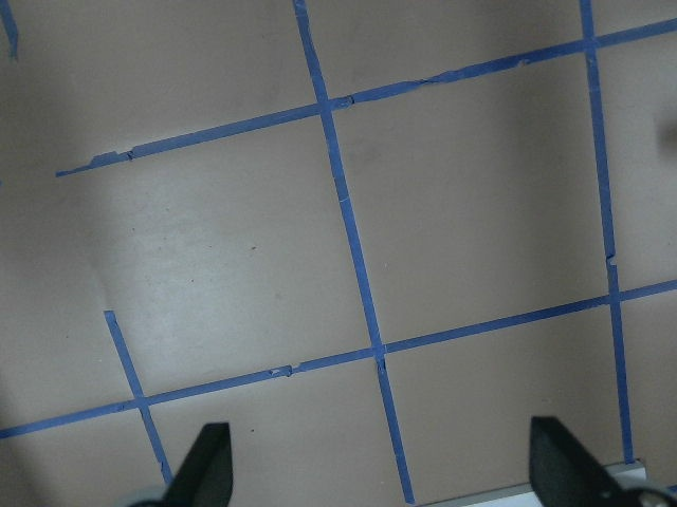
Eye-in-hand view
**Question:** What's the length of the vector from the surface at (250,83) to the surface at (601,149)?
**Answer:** About 323 mm.

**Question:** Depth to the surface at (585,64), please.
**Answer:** About 430 mm.

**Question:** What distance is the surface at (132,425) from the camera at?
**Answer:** About 505 mm.

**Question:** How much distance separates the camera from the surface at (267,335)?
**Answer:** About 484 mm.

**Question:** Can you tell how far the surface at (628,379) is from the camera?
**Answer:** About 505 mm.

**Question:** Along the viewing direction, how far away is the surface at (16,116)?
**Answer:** About 430 mm.

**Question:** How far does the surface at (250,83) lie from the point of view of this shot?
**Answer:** About 428 mm.

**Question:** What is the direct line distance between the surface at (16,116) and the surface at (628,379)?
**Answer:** About 642 mm.

